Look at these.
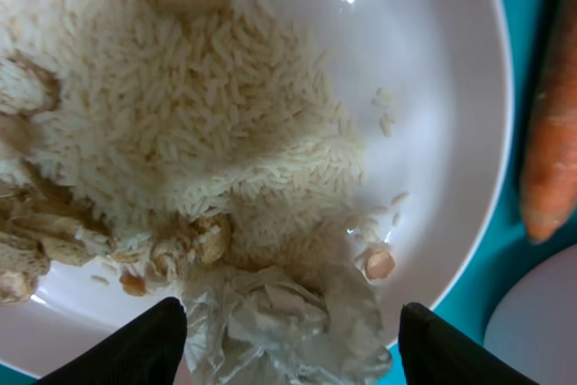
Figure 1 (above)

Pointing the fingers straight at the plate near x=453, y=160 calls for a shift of 0.047 metres right and 0.037 metres up.
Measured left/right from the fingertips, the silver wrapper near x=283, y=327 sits 0.002 metres left.
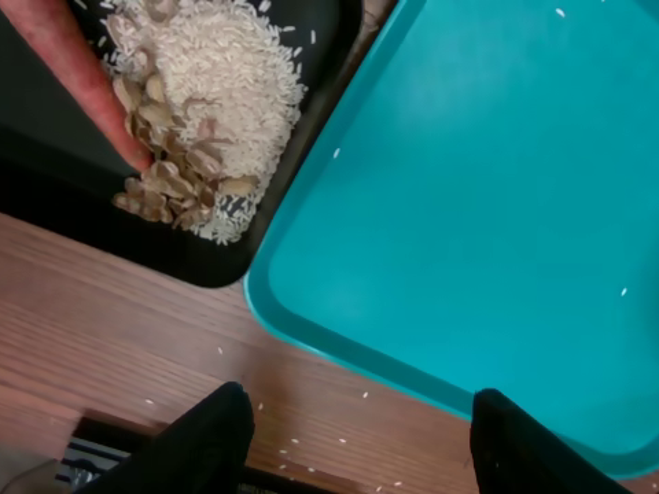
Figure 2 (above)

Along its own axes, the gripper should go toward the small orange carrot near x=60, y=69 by 0.150 metres left and 0.056 metres up.
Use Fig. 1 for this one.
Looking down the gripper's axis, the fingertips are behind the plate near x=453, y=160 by 0.023 metres.
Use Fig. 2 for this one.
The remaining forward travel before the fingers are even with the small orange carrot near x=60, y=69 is 0.164 metres.
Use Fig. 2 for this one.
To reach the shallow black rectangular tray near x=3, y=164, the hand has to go left.
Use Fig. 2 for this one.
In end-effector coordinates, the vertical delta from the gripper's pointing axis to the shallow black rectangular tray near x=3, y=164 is 0.003 metres up.
